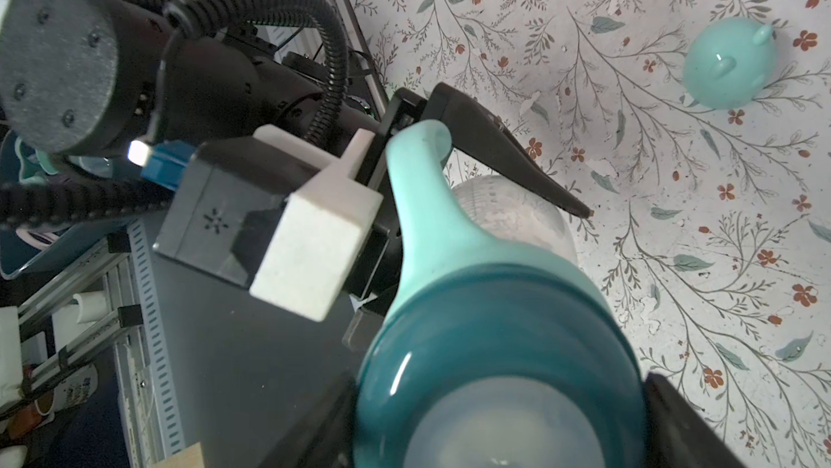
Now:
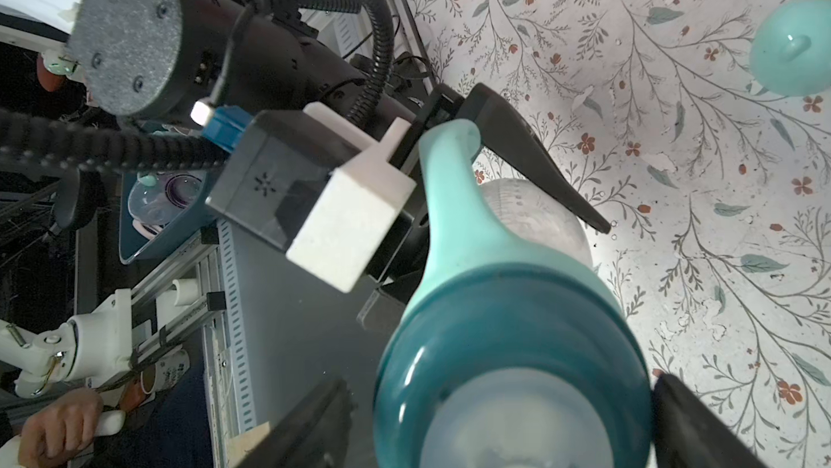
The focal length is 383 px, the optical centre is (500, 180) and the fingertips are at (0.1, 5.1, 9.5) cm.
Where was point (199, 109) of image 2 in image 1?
[137, 148]
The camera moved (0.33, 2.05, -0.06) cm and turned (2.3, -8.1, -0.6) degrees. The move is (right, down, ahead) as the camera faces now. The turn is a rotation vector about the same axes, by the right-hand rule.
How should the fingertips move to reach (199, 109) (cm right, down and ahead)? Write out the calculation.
Match in image 1: (137, 148)
Lens distortion: small
Corrected for the turn = (137, 148) rotated by (-2.3, 8.1, 0.6) degrees = (229, 163)
Shift in y = 163 - 109 = 54 px
Pixels from centre = 163 - 180 = -17 px
Depth = (focal length * move down - pixels from centre * move ahead) / shift = (383 * 2.05 - (-17) * (-0.06)) / 54 = (785.15 - 1.02) / 54 = 784.13 / 54 = 14.5 cm
Right of the camera ≈ -11.4 cm
Down from the camera ≈ -2.5 cm
From the fingertips = (right, down, depth) - fingertips = (-11.4, -2.5, 14.5) - (0.1, 5.1, 9.5) = (-11.5, -7.6, 5.0) cm
Between the fingers? no
